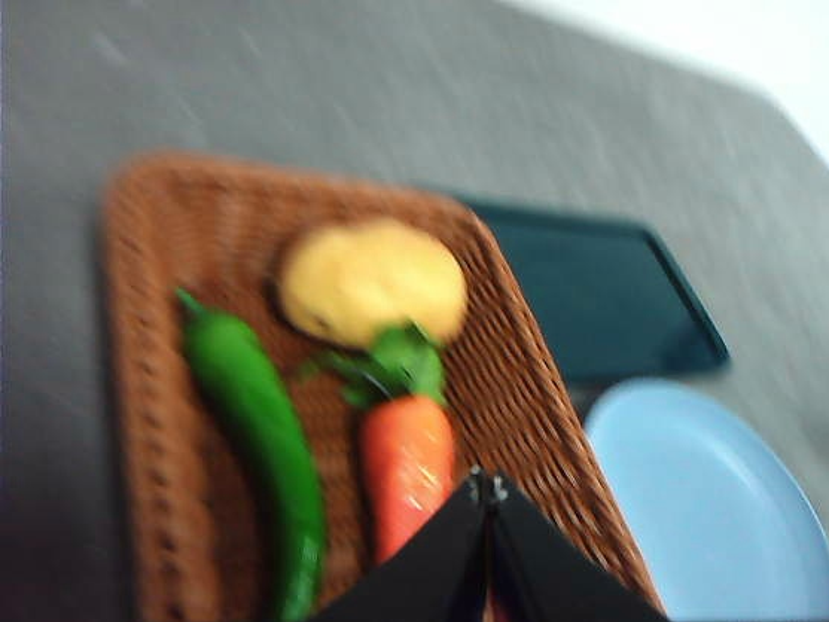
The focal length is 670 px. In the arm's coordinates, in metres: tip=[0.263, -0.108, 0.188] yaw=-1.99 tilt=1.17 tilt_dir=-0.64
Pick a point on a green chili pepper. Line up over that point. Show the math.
Green chili pepper: pixel (267, 432)
Where the gripper would land: below the image
Error right in the image: about -0.031 m
Error up in the image: about 0.090 m
Image right, in the arm's axes = (cos(yaw), sin(yaw)) = (cos(-1.99), sin(-1.99)) = (-0.407, -0.913)
Image up, in the arm's axes = (-sin(yaw), cos(yaw)) = (0.913, -0.407)
Move = error right * image right + error up * image up = -0.031 * (-0.407, -0.913) + 0.090 * (0.913, -0.407) = (0.095, -0.008) m
New position = tip + move = (0.263, -0.108) + (0.095, -0.008) = (0.358, -0.116) m
Distance to move = sqrt(0.095^2 + (-0.008)^2) = 0.095 m
Lined up before the move (within 0.02 m)? 0.095 >= 0.02, so no
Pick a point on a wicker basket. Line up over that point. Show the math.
Wicker basket: pixel (142, 357)
Where the gripper would land: below the image
Error right in the image: about -0.080 m
Error up in the image: about 0.090 m
Image right, in the arm's axes = (cos(yaw), sin(yaw)) = (cos(-1.99), sin(-1.99)) = (-0.407, -0.913)
Image up, in the arm's axes = (-sin(yaw), cos(yaw)) = (0.913, -0.407)
Move = error right * image right + error up * image up = -0.080 * (-0.407, -0.913) + 0.090 * (0.913, -0.407) = (0.115, 0.036) m
New position = tip + move = (0.263, -0.108) + (0.115, 0.036) = (0.378, -0.072) m
Distance to move = sqrt(0.115^2 + 0.036^2) = 0.121 m
Lined up before the move (within 0.02 m)? 0.121 >= 0.02, so no
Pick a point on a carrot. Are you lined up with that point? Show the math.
Carrot: pixel (407, 466)
Where the gripper would land: below the image
Error right in the image: about 0.027 m
Error up in the image: about 0.091 m
Image right, in the arm's axes = (cos(yaw), sin(yaw)) = (cos(-1.99), sin(-1.99)) = (-0.407, -0.913)
Image up, in the arm's axes = (-sin(yaw), cos(yaw)) = (0.913, -0.407)
Move = error right * image right + error up * image up = 0.027 * (-0.407, -0.913) + 0.091 * (0.913, -0.407) = (0.072, -0.062) m
New position = tip + move = (0.263, -0.108) + (0.072, -0.062) = (0.335, -0.170) m
Distance to move = sqrt(0.072^2 + (-0.062)^2) = 0.095 m
Lined up (within 0.02 m)? 0.095 >= 0.02, so no
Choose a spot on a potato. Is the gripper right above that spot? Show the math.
Potato: pixel (372, 279)
Where the gripper would land: below the image
Error right in the image: about -0.007 m
Error up in the image: about 0.166 m
Image right, in the arm's axes = (cos(yaw), sin(yaw)) = (cos(-1.99), sin(-1.99)) = (-0.407, -0.913)
Image up, in the arm's axes = (-sin(yaw), cos(yaw)) = (0.913, -0.407)
Move = error right * image right + error up * image up = -0.007 * (-0.407, -0.913) + 0.166 * (0.913, -0.407) = (0.154, -0.061) m
New position = tip + move = (0.263, -0.108) + (0.154, -0.061) = (0.417, -0.169) m
Distance to move = sqrt(0.154^2 + (-0.061)^2) = 0.166 m
Lined up (within 0.02 m)? 0.166 >= 0.02, so no
